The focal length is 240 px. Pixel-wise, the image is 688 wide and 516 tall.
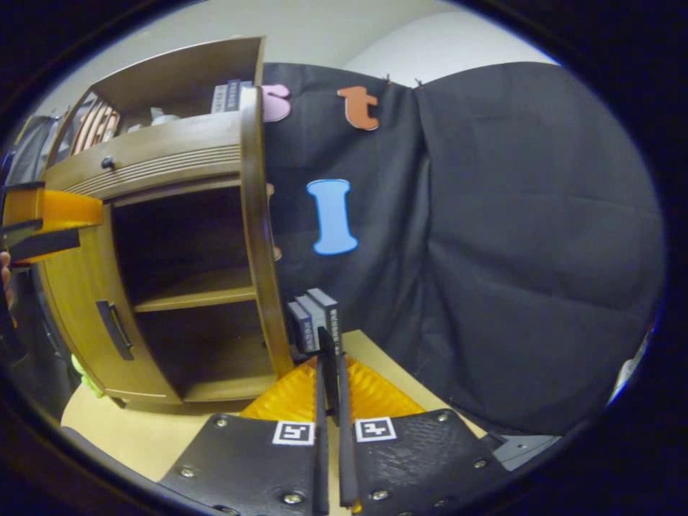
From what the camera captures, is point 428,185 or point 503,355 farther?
point 428,185

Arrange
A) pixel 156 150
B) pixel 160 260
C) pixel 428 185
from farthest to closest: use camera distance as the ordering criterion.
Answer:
pixel 428 185 → pixel 160 260 → pixel 156 150

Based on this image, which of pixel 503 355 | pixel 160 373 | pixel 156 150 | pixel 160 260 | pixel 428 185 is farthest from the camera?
pixel 428 185

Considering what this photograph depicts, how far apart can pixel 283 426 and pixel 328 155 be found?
2.596ft

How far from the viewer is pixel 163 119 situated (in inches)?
11.54

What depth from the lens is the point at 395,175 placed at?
800mm

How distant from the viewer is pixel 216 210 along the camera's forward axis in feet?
1.805

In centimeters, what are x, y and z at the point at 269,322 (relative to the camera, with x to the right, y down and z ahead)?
(-10.0, 9.9, 28.5)

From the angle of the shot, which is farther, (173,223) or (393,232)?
(393,232)

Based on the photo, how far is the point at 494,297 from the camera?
2.156 ft

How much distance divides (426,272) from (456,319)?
265mm

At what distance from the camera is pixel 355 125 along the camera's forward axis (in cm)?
71.7

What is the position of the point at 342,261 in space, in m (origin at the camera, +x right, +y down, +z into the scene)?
(-0.003, 0.013, 0.797)

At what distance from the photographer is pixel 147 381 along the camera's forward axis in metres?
0.269

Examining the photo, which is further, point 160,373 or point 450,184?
point 450,184

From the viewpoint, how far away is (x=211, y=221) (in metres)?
0.550

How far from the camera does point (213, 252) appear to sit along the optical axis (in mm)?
565

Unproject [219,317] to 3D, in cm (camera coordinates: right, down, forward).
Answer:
(-37.2, 20.6, 58.8)

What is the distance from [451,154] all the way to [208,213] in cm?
87.3

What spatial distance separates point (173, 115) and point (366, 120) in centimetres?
67.9

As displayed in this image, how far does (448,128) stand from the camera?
69.8cm

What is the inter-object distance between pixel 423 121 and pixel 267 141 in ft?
2.207

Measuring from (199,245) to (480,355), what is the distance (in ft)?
3.591
